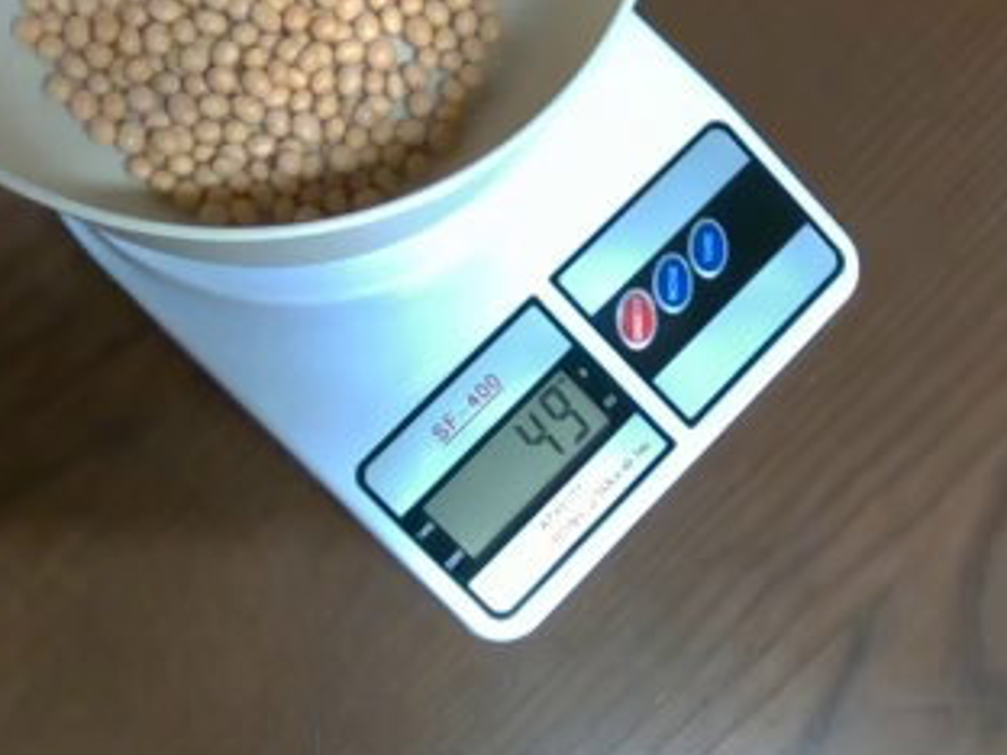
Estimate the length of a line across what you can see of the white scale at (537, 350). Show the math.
Actual size ≈ 14.9 cm
Edge pixels: (284, 441), (672, 53)
Apparent size = sqrt((672 - 284)^2 + (441 - 53)^2) = 549 px
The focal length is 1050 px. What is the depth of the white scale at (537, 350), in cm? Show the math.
Depth = focal length * actual size / apparent size = 1050 * 14.9 / 549 = 28.5 cm
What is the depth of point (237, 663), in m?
0.277
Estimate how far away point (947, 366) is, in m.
0.310
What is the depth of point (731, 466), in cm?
29.9
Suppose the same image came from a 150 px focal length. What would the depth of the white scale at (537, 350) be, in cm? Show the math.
Depth = focal length * actual size / apparent size = 150 * 14.9 / 549 = 4.1 cm
